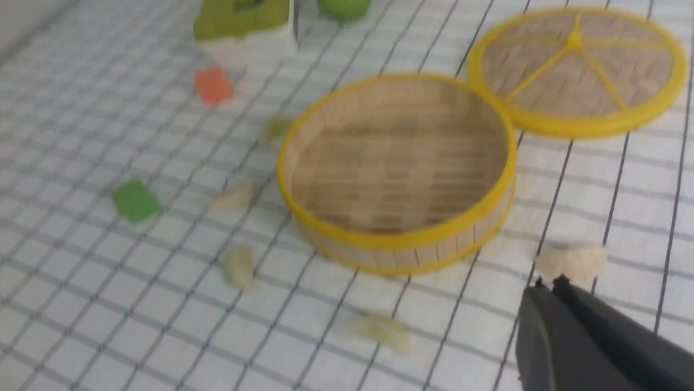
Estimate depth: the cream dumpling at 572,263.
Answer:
In this image, the depth of the cream dumpling at 572,263 is roughly 413 mm.
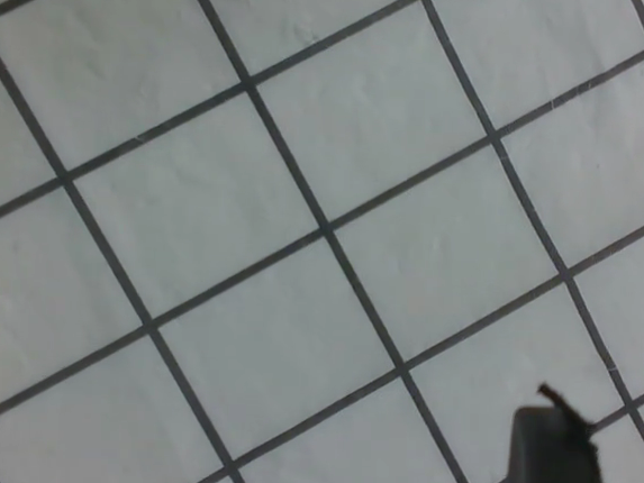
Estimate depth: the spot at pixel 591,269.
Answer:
In this image, the depth of the spot at pixel 591,269 is roughly 256 mm.
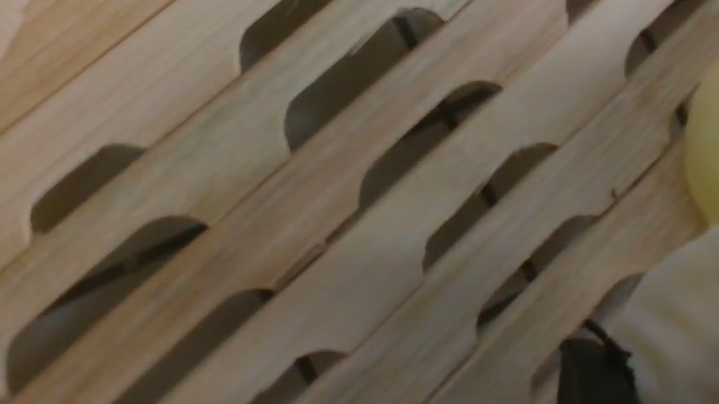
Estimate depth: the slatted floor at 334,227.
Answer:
In this image, the depth of the slatted floor at 334,227 is roughly 128 mm.
